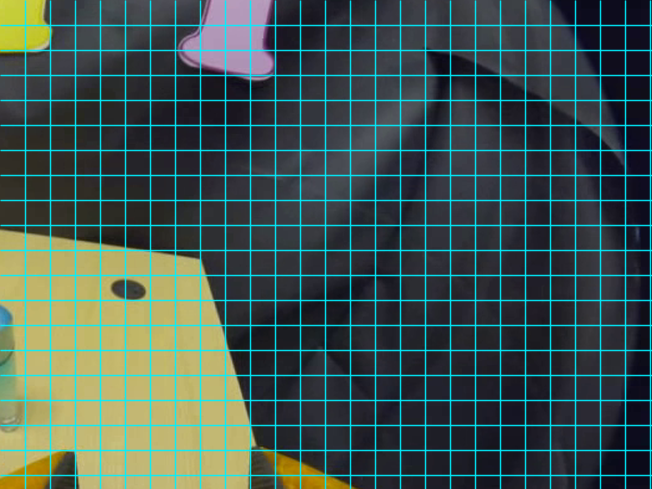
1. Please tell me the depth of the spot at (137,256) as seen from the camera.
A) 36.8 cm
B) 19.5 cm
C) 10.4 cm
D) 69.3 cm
D) 69.3 cm
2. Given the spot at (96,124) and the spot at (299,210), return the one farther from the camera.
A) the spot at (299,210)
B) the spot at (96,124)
A) the spot at (299,210)
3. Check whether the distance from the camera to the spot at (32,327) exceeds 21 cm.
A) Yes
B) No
A) Yes
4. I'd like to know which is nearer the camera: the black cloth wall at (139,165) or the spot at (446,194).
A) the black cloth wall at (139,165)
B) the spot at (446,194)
A) the black cloth wall at (139,165)
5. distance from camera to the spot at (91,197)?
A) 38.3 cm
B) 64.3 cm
B) 64.3 cm
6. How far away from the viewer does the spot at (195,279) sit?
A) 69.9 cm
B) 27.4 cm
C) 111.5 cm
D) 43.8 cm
A) 69.9 cm
